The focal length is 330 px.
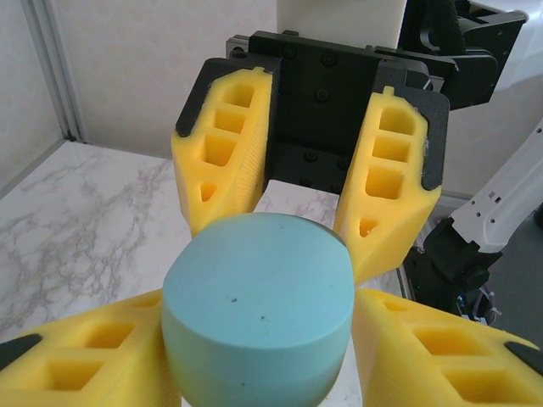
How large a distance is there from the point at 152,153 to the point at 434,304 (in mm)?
683

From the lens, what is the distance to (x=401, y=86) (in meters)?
0.111

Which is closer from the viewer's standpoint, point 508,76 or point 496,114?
point 508,76

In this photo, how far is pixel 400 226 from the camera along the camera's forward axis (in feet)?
0.295

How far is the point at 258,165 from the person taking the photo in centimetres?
12.5

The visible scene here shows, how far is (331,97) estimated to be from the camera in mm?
138

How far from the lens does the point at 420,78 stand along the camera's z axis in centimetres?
11.4

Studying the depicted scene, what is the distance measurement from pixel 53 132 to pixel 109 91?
15.8cm

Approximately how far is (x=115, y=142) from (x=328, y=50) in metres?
0.787

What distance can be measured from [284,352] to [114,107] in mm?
808

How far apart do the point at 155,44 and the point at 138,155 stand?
0.759 feet

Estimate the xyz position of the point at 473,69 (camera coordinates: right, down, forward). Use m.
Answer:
(0.122, -0.081, 0.198)

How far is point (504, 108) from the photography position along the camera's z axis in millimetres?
662

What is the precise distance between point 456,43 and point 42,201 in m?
0.653

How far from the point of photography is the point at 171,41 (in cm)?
63.9

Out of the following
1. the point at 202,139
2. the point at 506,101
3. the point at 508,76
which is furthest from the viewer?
the point at 506,101

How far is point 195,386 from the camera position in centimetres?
6.4

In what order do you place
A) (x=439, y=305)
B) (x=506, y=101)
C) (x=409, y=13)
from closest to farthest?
(x=409, y=13), (x=439, y=305), (x=506, y=101)

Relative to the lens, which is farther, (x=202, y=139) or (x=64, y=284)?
(x=64, y=284)

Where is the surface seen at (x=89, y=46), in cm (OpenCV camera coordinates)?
(-35.9, -31.4, 65.9)

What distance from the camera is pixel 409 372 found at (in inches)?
2.44

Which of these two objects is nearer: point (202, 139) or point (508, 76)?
point (202, 139)

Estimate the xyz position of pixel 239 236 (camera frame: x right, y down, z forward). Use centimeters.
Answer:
(-0.7, 0.8, 8.1)
